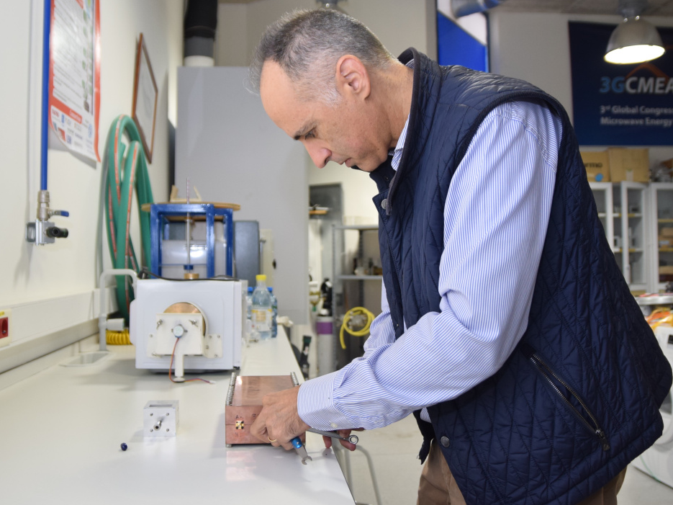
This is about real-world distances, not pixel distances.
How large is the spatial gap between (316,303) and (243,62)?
2588 mm

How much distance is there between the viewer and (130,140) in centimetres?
267

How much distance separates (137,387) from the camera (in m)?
1.44

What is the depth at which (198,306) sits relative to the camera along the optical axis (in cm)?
152

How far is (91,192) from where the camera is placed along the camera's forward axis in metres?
2.11

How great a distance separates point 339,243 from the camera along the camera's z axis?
517 cm

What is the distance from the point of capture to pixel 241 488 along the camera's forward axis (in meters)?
0.83

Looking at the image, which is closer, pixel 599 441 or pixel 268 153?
pixel 599 441

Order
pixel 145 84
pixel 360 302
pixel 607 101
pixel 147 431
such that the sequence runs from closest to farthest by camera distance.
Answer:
pixel 147 431, pixel 145 84, pixel 360 302, pixel 607 101

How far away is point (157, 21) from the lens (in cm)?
340

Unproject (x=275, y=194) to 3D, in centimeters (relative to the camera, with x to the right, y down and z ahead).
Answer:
(-42, -40, 376)

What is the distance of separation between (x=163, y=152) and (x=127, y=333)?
1.84m

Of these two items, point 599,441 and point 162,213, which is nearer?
point 599,441

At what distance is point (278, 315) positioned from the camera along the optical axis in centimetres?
370

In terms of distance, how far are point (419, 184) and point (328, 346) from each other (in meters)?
4.15

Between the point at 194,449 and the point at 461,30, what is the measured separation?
19.2 feet

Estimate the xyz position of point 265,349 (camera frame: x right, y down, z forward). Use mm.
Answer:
(-270, 364, 2077)

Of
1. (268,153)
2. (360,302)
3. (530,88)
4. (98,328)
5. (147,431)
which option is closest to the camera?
(530,88)

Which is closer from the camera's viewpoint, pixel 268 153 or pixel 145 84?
pixel 145 84

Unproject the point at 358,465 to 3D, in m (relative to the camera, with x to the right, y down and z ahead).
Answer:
(0.12, 1.15, 3.02)

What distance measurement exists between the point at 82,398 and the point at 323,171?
15.8 ft

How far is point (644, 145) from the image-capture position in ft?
21.3

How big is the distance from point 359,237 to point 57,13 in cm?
381
